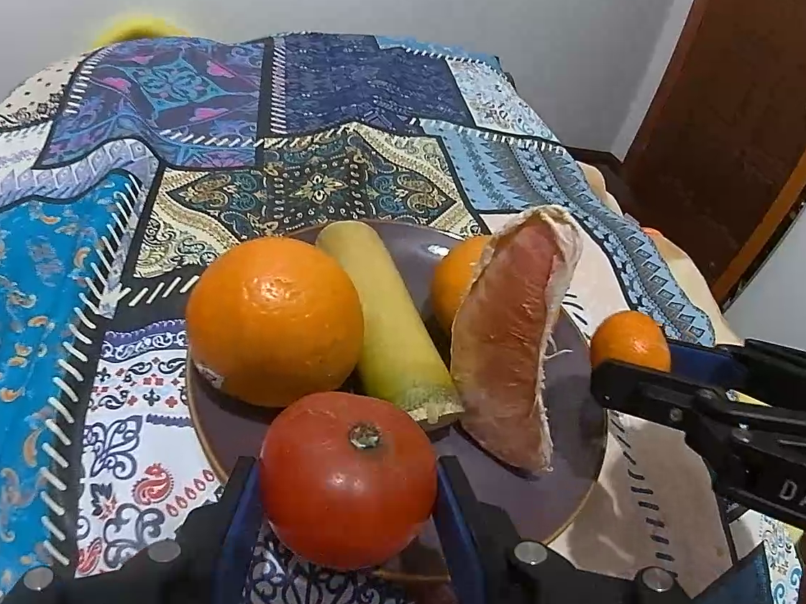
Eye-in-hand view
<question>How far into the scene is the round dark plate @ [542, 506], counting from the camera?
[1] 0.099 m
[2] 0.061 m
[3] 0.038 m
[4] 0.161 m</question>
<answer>4</answer>
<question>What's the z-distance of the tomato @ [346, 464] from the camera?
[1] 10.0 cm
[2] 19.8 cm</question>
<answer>1</answer>
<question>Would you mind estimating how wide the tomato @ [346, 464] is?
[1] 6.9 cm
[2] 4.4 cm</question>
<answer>2</answer>
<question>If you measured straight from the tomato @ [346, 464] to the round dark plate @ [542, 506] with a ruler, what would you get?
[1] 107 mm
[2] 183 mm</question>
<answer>1</answer>
